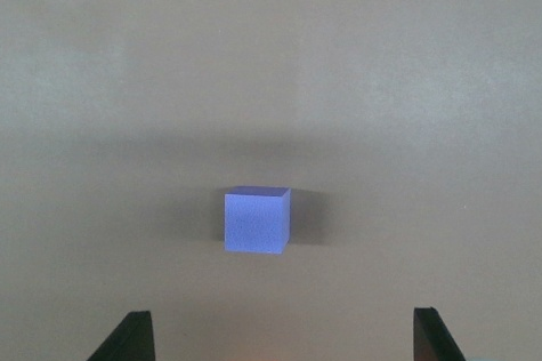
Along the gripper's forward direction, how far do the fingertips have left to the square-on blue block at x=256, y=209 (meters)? 0.287 m along the approach axis.
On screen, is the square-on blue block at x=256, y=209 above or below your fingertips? In the camera image, the square-on blue block at x=256, y=209 is above the fingertips.
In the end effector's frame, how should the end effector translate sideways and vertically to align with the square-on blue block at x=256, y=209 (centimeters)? To line the gripper up with the square-on blue block at x=256, y=209 in its own frame, it should move 4.5 cm left and 2.7 cm down.
